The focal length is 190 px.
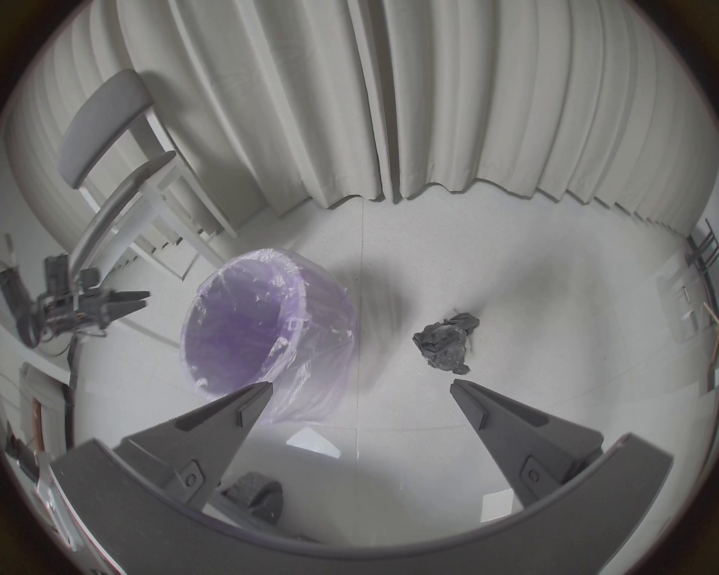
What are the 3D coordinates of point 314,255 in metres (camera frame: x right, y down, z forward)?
(-0.137, -0.101, 0.588)

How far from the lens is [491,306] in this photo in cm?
40.5

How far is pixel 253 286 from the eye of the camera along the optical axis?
324 mm

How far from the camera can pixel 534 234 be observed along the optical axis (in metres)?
0.472

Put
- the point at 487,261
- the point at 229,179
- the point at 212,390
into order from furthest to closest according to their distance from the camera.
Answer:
1. the point at 229,179
2. the point at 487,261
3. the point at 212,390

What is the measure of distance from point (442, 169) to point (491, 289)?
430 millimetres

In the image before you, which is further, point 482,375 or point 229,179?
point 229,179

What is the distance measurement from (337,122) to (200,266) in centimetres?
76.2

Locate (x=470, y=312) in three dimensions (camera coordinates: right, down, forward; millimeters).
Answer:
(260, 56, 411)

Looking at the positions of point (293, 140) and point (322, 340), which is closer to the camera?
point (322, 340)

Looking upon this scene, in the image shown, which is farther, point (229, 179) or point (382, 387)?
point (229, 179)

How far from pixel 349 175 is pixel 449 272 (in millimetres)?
454

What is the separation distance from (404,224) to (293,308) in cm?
47.5

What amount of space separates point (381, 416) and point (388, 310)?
23.3 centimetres

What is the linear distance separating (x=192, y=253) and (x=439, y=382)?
112.0 cm

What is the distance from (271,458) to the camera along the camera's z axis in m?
0.318

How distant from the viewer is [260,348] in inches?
13.53

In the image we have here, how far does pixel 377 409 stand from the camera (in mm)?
351

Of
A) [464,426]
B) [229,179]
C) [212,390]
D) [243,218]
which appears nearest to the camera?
[212,390]

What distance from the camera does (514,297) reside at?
1.317 ft

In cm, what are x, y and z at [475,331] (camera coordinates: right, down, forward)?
(26.1, 9.6, 38.6)

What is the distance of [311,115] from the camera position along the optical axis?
16.49 inches

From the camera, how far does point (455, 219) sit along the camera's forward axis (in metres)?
0.555
